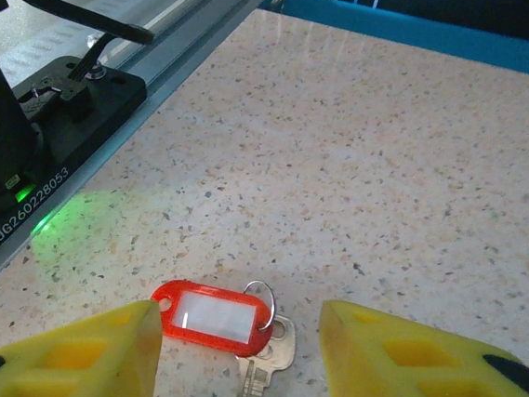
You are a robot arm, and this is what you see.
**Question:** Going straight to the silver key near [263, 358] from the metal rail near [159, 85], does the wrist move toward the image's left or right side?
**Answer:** right

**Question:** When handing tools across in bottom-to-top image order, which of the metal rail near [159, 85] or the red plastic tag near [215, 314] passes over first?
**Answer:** the red plastic tag

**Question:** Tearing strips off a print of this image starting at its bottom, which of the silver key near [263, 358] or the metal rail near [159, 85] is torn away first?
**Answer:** the silver key

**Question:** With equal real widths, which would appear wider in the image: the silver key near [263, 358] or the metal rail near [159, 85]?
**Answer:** the silver key

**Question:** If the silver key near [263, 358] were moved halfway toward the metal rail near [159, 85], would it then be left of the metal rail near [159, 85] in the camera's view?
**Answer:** no

